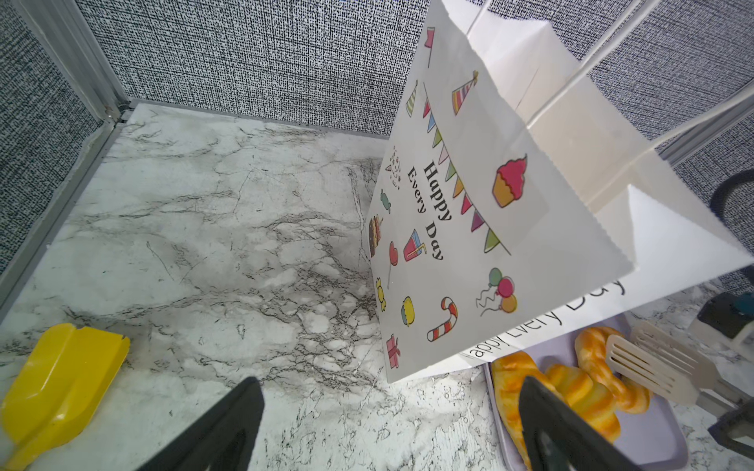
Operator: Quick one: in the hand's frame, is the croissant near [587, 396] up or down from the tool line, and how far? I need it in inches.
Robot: 7.9 down
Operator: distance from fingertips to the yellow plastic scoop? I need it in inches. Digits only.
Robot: 12.2
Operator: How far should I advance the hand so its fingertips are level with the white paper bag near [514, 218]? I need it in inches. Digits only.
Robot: 2.3
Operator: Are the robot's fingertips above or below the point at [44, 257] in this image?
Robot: below
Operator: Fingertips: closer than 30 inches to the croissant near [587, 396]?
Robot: yep
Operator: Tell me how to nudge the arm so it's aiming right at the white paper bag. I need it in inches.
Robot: 2.5 right; 1.5 up
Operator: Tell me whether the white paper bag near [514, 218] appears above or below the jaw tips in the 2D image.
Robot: above
